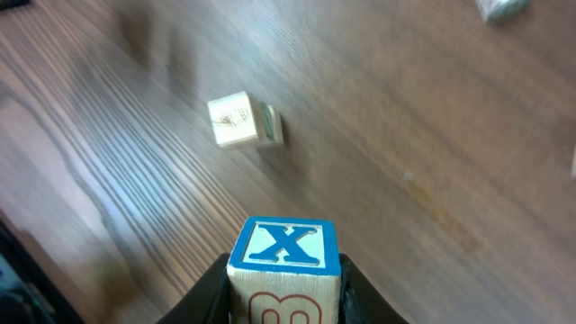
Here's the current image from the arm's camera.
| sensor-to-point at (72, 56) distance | 33.0 cm. |
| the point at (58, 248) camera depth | 33.5 cm. |
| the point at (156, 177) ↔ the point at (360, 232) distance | 21.6 cm. |
